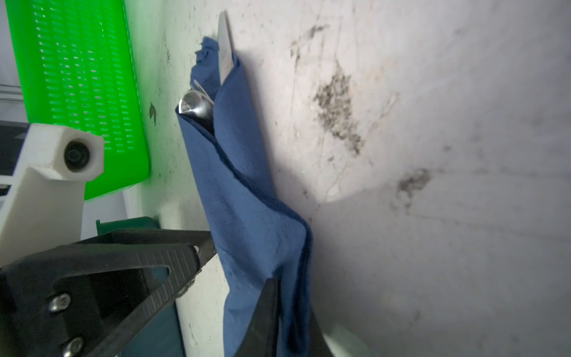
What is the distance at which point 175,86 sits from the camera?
0.181 meters

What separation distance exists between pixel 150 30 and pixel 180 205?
180 millimetres

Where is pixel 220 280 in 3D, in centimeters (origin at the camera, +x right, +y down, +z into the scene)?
(-5.0, 8.1, 16.1)

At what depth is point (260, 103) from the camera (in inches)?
3.88

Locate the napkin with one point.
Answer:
(265, 235)

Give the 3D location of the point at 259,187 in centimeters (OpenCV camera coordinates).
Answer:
(-1.1, 0.6, 9.5)

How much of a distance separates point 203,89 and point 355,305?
0.126 meters

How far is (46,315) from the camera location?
0.095m

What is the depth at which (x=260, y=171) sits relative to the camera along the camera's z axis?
95mm

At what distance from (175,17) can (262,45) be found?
0.392ft

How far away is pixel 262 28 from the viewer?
9.2 centimetres

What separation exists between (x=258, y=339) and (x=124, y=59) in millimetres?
353

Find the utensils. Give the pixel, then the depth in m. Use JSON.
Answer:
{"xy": [198, 105], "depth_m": 0.113}

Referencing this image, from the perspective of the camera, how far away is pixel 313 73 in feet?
0.250

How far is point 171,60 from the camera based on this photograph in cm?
18.1

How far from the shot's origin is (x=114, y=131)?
0.825ft

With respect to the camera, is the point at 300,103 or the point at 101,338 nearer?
the point at 300,103

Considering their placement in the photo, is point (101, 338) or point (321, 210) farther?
point (101, 338)

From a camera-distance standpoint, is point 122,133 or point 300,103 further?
point 122,133
